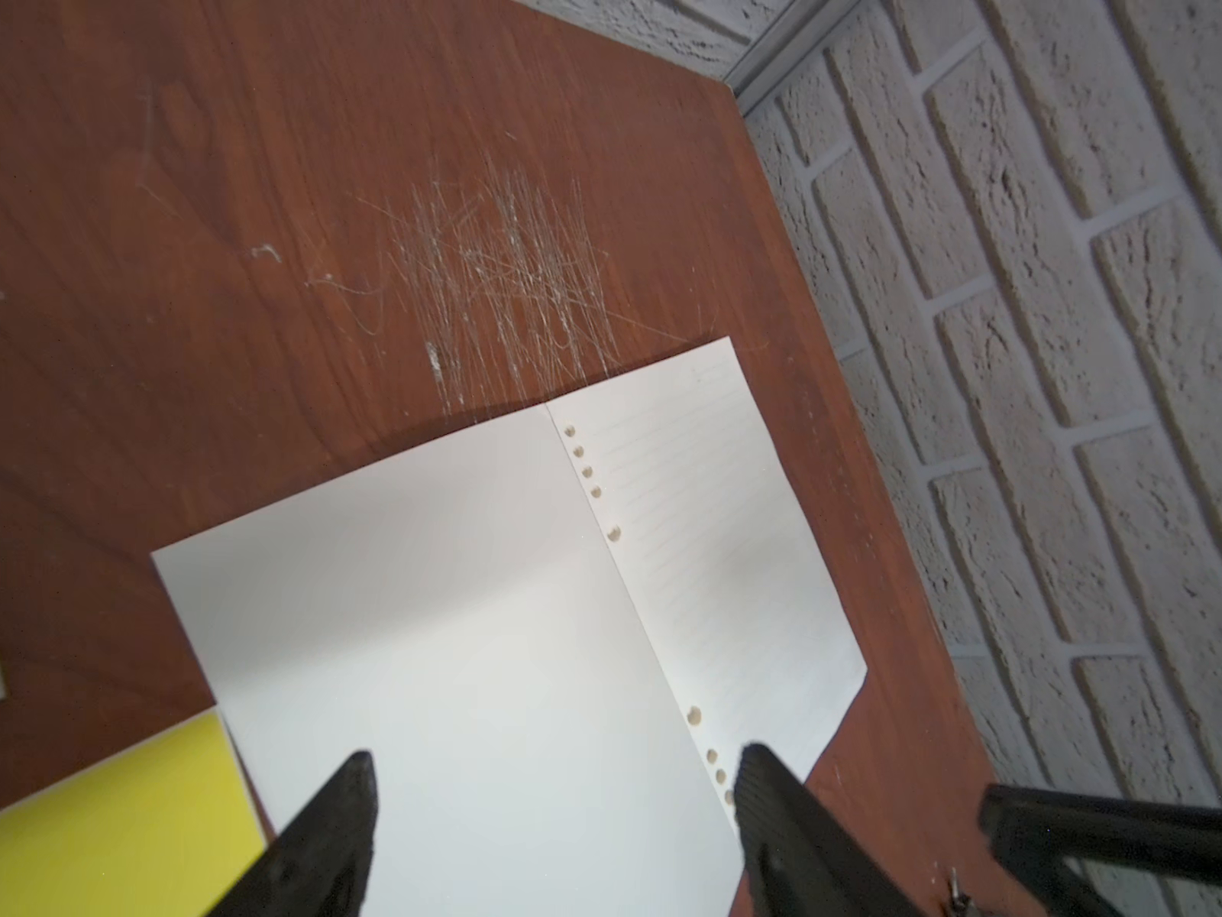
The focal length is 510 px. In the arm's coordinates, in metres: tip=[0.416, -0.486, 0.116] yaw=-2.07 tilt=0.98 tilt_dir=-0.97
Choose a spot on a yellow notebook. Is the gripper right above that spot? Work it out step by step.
Yellow notebook: pixel (140, 838)
Where the gripper would land: (406, 724)
Offset right in the picture ≈ -0.064 m
Offset up in the picture ≈ -0.020 m
Picture right, in the arm's axes = (cos(yaw), sin(yaw)) = (cos(-2.07), sin(-2.07)) = (-0.479, -0.878)
Picture up, in the arm's axes = (-sin(yaw), cos(yaw)) = (0.878, -0.479)
Move = offset right · picture right + offset up · picture up = -0.064 · (-0.479, -0.878) + (-0.020) · (0.878, -0.479) = (0.013, 0.066) m
Target = tip + move = (0.416, -0.486) + (0.013, 0.066) = (0.429, -0.420) m
Length of the move = √(0.013² + 0.066²) = 0.067 m
Lined up (within 0.02 m)? 0.067 ≥ 0.02, so no
